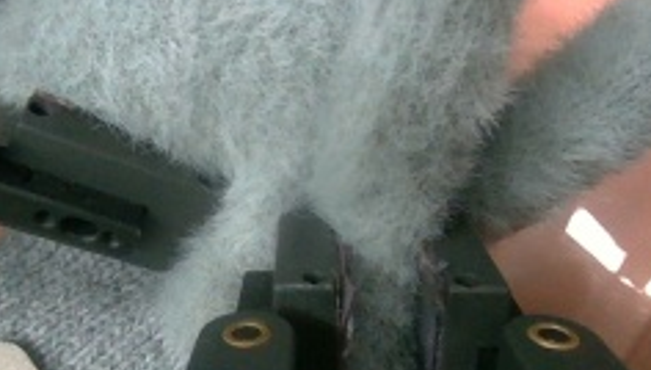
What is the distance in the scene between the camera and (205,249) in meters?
0.102

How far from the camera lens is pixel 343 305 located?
0.078 metres

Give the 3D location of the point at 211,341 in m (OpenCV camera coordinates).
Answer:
(-0.013, 0.018, 0.067)

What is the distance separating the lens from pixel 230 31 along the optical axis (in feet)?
0.323

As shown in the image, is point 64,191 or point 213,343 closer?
point 213,343

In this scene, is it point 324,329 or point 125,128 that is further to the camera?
point 125,128

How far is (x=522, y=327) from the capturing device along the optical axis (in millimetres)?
71

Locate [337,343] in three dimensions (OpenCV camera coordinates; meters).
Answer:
(0.002, 0.020, 0.075)

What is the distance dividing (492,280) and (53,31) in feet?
0.261

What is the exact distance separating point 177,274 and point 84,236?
0.018 m

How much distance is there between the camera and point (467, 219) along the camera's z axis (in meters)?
0.096

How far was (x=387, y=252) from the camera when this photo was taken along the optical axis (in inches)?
3.35

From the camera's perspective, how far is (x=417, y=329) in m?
0.086

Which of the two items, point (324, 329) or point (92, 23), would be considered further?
point (92, 23)

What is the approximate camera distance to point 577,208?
0.170 meters

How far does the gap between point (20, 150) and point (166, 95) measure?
2.5cm

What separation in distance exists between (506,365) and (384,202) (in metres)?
0.028

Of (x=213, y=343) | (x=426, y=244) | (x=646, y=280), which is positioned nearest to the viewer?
(x=213, y=343)

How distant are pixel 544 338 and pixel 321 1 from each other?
2.35 inches

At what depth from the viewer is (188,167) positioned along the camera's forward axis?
4.08 inches

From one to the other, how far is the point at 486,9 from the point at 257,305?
51 mm

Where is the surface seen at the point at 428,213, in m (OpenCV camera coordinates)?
(0.015, 0.004, 0.087)

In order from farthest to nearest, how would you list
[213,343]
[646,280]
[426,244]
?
[646,280]
[426,244]
[213,343]
